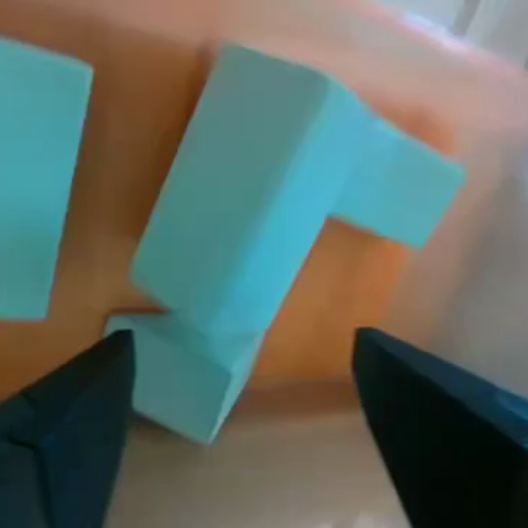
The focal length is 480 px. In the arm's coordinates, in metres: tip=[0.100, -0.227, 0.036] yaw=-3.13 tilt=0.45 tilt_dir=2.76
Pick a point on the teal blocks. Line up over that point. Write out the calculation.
Teal blocks: pixel (238, 251)
Spot straight below the gripper: (175, 268)
Offset right in the image ~ 0.001 m
Offset up in the image ~ 0.023 m
Image right, in the arm's axes = (cos(yaw), sin(yaw)) = (cos(-3.13), sin(-3.13)) = (-1.000, -0.012)
Image up, in the arm's axes = (-sin(yaw), cos(yaw)) = (0.012, -1.000)
Move = offset right * image right + offset up * image up = 0.001 * (-1.000, -0.012) + 0.023 * (0.012, -1.000) = (-0.001, -0.023) m
Target = tip + move = (0.100, -0.227) + (-0.001, -0.023) = (0.099, -0.250) m
Length of the move = sqrt((-0.001)**2 + (-0.023)**2) = 0.023 m
Lined up already (within 0.02 m)? 0.023 >= 0.02, so no
